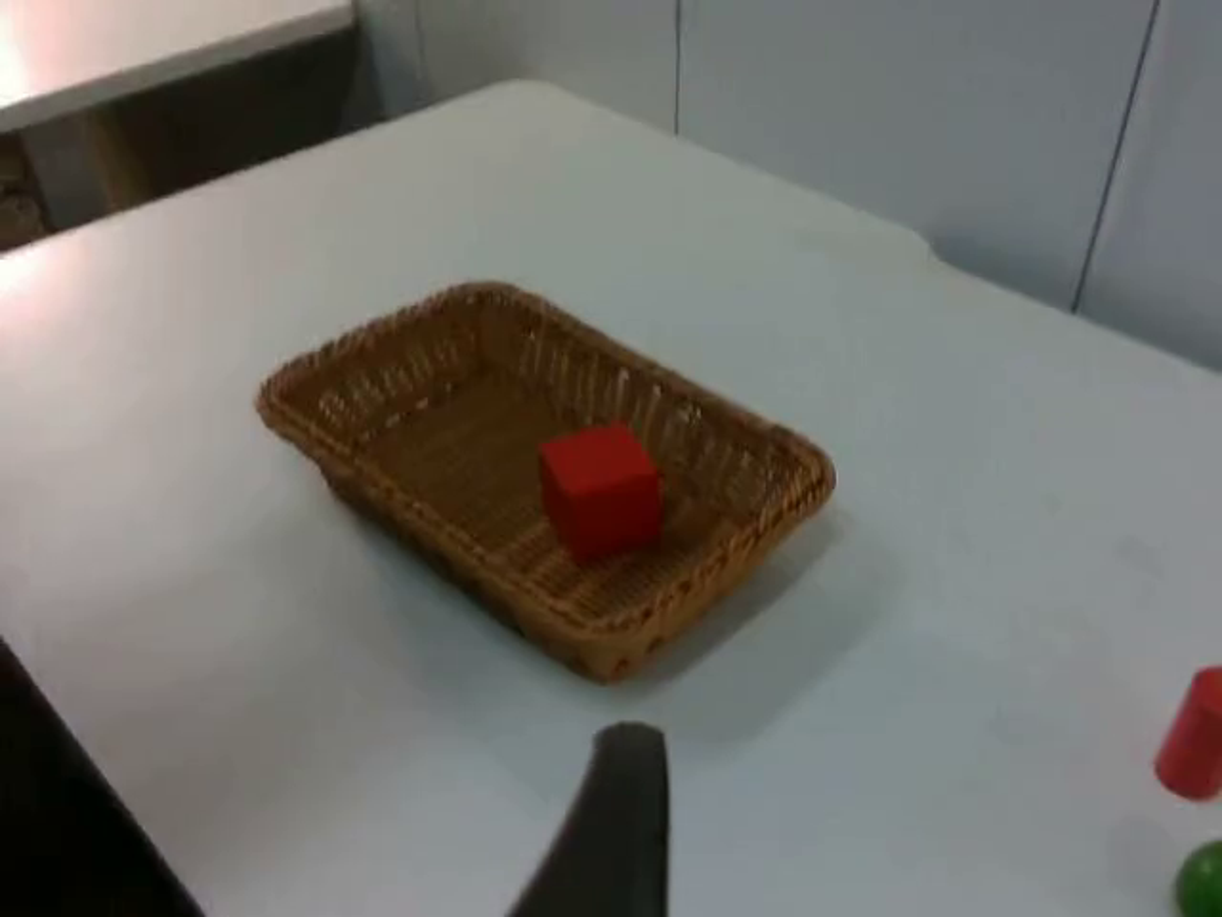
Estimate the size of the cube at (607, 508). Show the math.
Physical span ≈ 6.9 cm
Edges: (584, 428), (620, 553)
Span in pixels = √((620 - 584)² + (553 - 428)²) = 130 px
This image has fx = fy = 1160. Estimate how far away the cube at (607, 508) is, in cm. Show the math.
Distance = focal length · physical span / span in pixels = 1160 · 6.9 / 130 = 61.6 cm
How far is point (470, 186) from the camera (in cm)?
99.4
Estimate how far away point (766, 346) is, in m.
0.80
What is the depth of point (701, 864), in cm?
48.9
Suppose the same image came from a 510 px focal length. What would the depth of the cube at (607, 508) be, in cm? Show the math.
Distance = focal length · physical span / span in pixels = 510 · 6.9 / 130 = 27.1 cm
